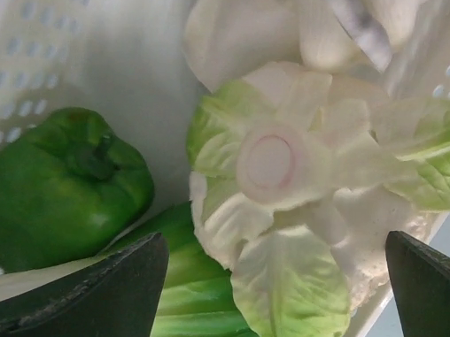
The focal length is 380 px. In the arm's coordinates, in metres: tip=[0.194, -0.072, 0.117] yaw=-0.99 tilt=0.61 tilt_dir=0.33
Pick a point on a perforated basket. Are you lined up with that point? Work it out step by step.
Perforated basket: pixel (76, 42)
Spot straight below the gripper: (274, 242)
Gap right in the picture ≈ -0.090 m
Gap up in the picture ≈ 0.082 m
Picture right, in the arm's axes = (cos(yaw), sin(yaw)) = (cos(-0.99), sin(-0.99)) = (0.549, -0.836)
Picture up, in the arm's axes = (-sin(yaw), cos(yaw)) = (0.836, 0.549)
Move = gap right × picture right + gap up × picture up = -0.090 × (0.549, -0.836) + 0.082 × (0.836, 0.549) = (0.019, 0.120) m
Target = tip + move = (0.194, -0.072) + (0.019, 0.120) = (0.213, 0.048) m
Distance to move = √(0.019² + 0.120²) = 0.121 m
Lined up (within 0.02 m)? 0.121 ≥ 0.02, so no
